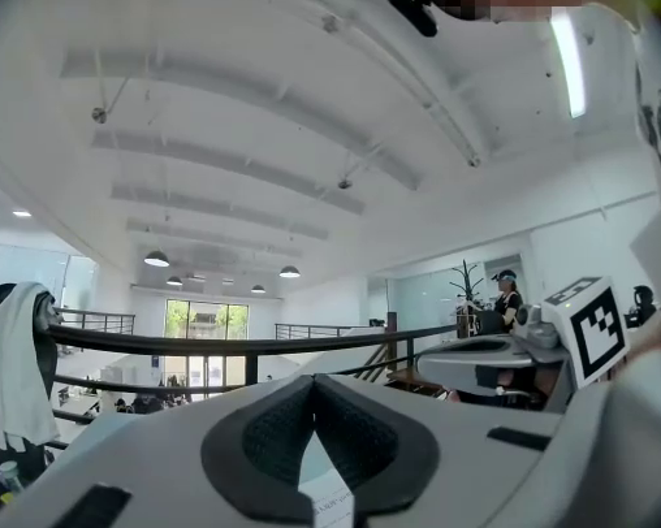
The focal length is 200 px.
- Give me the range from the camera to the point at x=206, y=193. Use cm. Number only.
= 360.8
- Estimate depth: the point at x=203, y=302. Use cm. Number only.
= 540.9
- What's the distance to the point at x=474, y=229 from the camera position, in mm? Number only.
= 2888
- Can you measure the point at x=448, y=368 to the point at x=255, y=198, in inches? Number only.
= 177.2
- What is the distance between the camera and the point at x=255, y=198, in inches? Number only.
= 158.3
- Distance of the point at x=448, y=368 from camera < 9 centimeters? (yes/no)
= no
